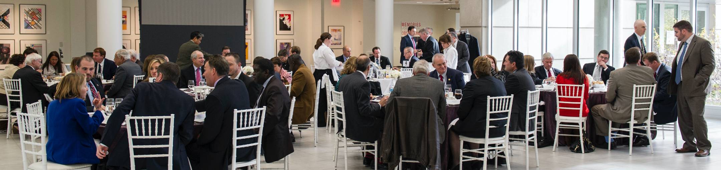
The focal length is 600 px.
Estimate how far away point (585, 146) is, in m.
6.629
